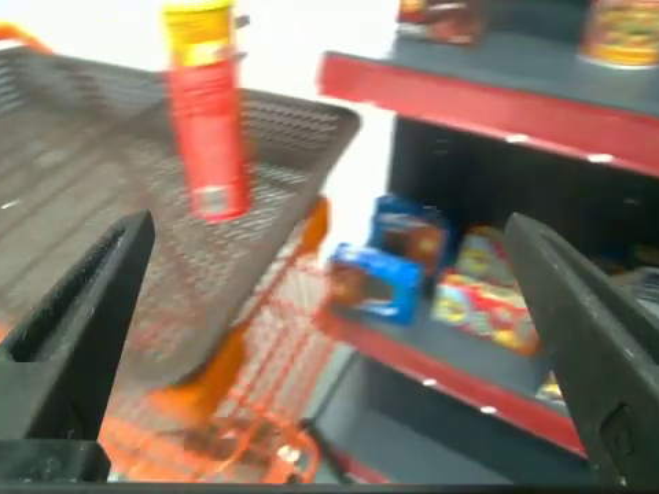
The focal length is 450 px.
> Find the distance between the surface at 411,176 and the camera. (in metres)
0.773
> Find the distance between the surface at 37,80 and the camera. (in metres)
0.567
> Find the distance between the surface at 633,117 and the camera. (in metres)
0.380
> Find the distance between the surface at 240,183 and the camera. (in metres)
0.423
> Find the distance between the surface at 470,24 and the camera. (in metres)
0.451
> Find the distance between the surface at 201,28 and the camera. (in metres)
0.318
